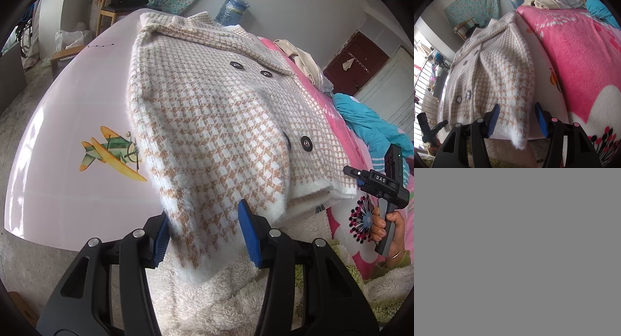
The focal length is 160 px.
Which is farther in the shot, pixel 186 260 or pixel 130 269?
pixel 186 260

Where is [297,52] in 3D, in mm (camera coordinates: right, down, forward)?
(450, -567, 551)

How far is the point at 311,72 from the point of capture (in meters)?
0.530

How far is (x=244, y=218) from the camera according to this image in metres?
0.104

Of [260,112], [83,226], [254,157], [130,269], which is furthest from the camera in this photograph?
[260,112]

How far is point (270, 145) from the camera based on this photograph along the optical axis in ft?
0.552

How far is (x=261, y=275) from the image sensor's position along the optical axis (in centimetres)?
13.3

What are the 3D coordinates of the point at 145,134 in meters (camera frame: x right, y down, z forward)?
(-0.051, -0.025, 0.120)

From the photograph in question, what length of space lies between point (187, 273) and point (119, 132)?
0.134 metres

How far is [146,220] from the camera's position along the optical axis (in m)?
0.112

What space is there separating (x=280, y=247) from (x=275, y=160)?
11.0cm

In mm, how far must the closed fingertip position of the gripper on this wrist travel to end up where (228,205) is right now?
17

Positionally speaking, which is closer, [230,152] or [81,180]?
[81,180]

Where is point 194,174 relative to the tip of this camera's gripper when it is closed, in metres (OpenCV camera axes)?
(-0.011, -0.027, -0.001)

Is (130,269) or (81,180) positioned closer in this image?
(130,269)

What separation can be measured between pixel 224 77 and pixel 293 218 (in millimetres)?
230

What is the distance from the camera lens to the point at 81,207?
9.2cm

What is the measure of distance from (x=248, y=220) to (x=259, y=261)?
0.112 feet

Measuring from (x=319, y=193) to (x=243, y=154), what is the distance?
142 millimetres

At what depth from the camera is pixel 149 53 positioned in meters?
0.176

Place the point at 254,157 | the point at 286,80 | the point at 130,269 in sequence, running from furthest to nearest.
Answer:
1. the point at 286,80
2. the point at 254,157
3. the point at 130,269

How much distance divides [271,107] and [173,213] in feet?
0.700

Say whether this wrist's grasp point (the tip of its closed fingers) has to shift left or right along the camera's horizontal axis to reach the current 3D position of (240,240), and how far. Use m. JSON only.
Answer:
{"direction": "right", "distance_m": 0.028}

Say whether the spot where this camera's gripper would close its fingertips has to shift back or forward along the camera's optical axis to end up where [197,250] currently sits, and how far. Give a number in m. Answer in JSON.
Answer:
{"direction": "back", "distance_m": 0.030}

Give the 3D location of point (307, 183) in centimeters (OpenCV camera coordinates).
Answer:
(13.2, 2.4, 18.0)

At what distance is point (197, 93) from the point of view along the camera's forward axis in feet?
0.568

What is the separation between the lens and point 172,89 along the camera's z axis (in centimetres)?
16.2
